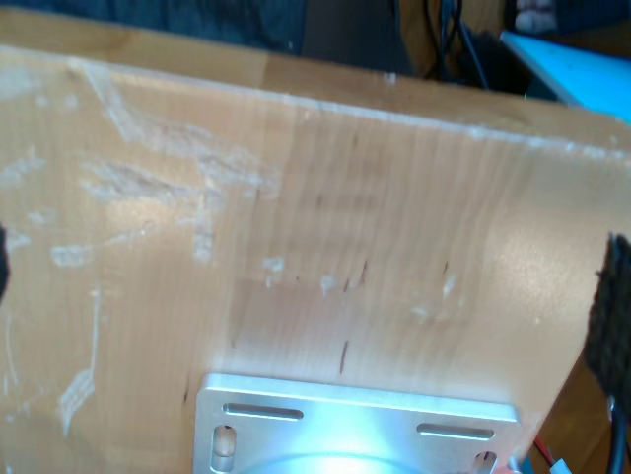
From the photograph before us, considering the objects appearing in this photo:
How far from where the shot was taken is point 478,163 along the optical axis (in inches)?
7.58

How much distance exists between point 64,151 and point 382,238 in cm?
10.7

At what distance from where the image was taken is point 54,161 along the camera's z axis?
0.629 ft

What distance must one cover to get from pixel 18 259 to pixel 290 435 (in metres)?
0.12

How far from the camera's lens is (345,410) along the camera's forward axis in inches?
9.57

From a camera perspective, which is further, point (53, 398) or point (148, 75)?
point (53, 398)

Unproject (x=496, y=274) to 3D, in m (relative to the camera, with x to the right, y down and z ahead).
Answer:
(0.062, 0.014, 0.215)

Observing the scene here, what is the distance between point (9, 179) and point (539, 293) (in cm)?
18.6

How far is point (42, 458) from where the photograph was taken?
0.868ft

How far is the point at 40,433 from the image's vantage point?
0.26 metres

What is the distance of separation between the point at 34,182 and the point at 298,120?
0.289 ft

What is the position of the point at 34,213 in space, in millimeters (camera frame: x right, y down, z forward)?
(-96, -7, 201)

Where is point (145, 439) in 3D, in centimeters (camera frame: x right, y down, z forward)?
(-7.6, 8.8, 26.0)

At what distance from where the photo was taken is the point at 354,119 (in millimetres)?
184

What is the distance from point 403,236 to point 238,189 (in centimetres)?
5.9

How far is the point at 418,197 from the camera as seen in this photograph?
0.20m

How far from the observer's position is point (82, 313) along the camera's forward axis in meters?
0.22

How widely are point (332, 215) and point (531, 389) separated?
0.380 feet

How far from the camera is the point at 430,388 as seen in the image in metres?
0.25
